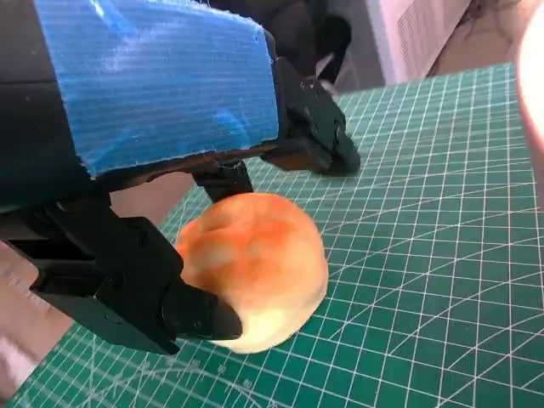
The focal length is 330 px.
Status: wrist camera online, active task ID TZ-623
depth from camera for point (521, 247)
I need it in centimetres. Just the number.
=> 13.5
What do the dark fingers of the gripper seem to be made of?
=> They seem to be made of hard black plastic.
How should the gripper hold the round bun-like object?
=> Grip it gently from its sides so that it doesn't get squashed.
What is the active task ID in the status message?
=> The active task ID is TZ-623.
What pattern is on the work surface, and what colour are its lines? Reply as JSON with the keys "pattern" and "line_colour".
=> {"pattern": "grid", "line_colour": "white"}
